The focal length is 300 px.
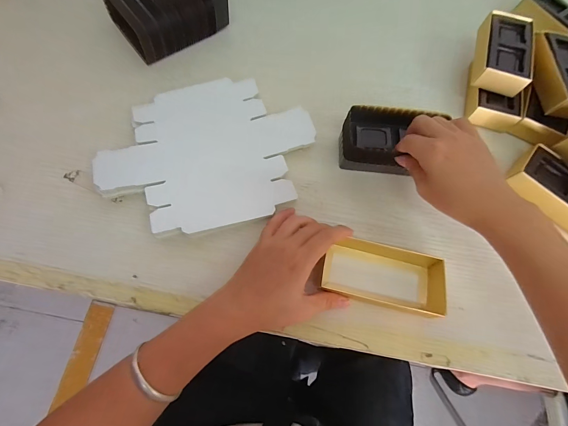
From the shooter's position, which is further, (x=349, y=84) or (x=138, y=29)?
(x=349, y=84)

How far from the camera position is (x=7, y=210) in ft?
1.002

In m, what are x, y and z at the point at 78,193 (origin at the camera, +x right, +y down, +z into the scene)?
(-0.234, -0.023, 0.323)

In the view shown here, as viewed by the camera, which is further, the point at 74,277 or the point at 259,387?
the point at 259,387

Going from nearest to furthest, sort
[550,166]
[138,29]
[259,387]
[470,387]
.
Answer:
[138,29], [550,166], [259,387], [470,387]

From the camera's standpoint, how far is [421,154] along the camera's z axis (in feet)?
0.913

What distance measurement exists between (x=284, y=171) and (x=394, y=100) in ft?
0.676

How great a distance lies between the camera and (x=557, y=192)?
0.358m

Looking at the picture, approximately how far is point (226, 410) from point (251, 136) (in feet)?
1.302

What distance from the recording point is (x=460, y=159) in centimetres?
26.3

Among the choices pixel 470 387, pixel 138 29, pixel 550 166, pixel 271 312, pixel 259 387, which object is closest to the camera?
pixel 271 312

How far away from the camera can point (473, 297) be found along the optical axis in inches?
13.04

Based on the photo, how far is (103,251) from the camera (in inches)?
12.06

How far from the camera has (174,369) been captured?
0.839 ft

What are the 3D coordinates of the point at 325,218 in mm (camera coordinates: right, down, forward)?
(45, 5, 344)

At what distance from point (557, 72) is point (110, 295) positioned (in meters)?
0.568

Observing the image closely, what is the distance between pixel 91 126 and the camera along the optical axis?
0.357 meters

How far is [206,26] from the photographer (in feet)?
1.284

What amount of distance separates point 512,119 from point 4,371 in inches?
55.04

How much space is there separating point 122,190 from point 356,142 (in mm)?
264

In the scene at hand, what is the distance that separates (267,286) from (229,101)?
0.231 metres

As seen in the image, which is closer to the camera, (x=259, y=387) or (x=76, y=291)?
(x=76, y=291)

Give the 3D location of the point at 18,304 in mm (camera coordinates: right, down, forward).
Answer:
(-846, 289, 917)
